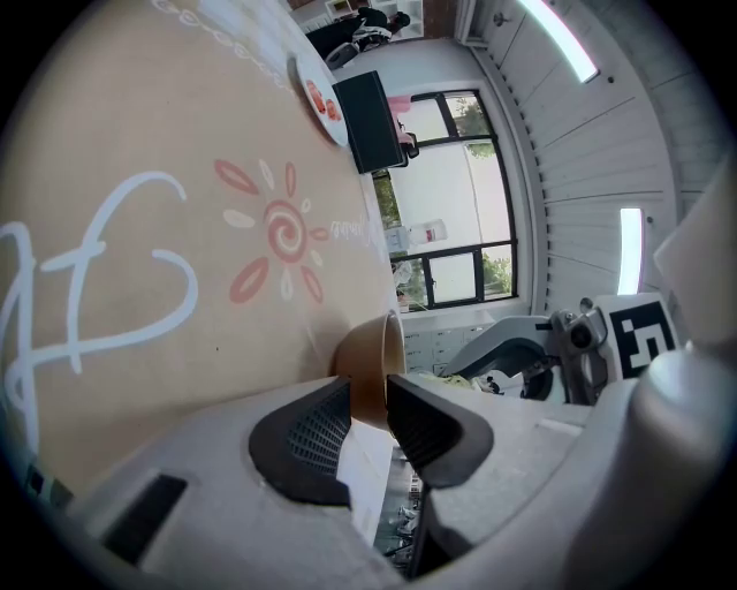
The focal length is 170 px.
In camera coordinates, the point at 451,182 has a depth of 2.3 metres.
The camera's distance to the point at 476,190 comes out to 2.3 metres.
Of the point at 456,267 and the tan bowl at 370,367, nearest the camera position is the tan bowl at 370,367.
